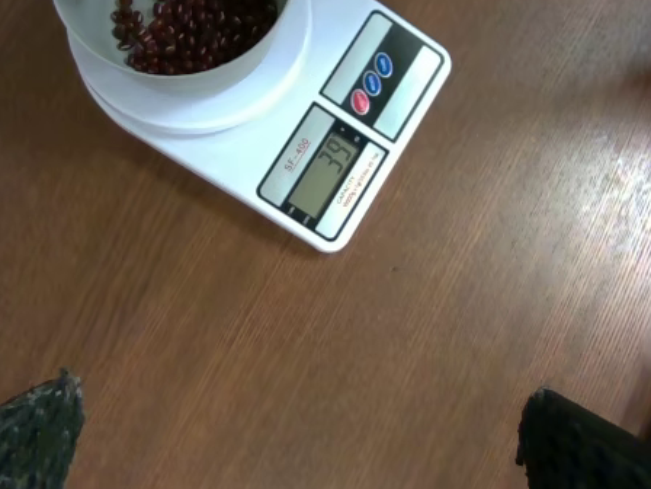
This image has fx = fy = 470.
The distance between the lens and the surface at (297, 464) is 27.9 centimetres.
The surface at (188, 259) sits 29.1 centimetres from the camera.
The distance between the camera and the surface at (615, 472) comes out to 7.3 centimetres.
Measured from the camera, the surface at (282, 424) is 28.2 centimetres away.
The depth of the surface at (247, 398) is 28.3 centimetres.
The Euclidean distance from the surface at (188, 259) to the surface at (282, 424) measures 11.5 centimetres.
